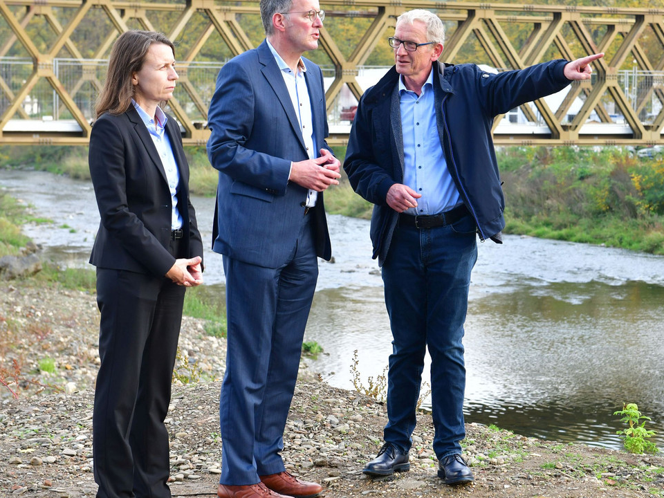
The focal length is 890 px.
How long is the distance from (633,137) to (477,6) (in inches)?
164

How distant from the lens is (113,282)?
12.7ft

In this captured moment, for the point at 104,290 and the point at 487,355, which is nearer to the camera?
the point at 104,290

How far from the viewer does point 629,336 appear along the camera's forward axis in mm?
13371

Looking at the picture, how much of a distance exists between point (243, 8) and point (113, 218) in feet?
39.1

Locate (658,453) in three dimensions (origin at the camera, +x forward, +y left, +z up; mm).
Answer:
(7497, -2799, -1752)

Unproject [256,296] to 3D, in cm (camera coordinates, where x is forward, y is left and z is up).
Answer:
(423, 35, -22)

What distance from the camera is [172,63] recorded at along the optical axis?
402 centimetres

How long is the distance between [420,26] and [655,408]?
666 cm

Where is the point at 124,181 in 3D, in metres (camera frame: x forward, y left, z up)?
(3.83, 0.88, 0.29)

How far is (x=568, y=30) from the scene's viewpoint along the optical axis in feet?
135

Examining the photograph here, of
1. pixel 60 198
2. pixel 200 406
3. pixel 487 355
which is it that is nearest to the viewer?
pixel 200 406

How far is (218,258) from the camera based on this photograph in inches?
777

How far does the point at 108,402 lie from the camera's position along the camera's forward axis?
390 centimetres

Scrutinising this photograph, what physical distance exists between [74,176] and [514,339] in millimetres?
36058

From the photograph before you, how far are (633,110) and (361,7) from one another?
5.61 metres

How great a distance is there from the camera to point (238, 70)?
4.16 metres

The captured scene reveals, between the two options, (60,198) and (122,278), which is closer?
(122,278)

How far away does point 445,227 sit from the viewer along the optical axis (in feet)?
15.1

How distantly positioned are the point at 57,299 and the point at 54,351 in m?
3.41

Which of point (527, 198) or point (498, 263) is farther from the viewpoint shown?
point (527, 198)

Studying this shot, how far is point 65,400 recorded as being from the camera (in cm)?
680

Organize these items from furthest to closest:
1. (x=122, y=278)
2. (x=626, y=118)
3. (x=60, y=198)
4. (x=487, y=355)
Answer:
(x=60, y=198) → (x=626, y=118) → (x=487, y=355) → (x=122, y=278)
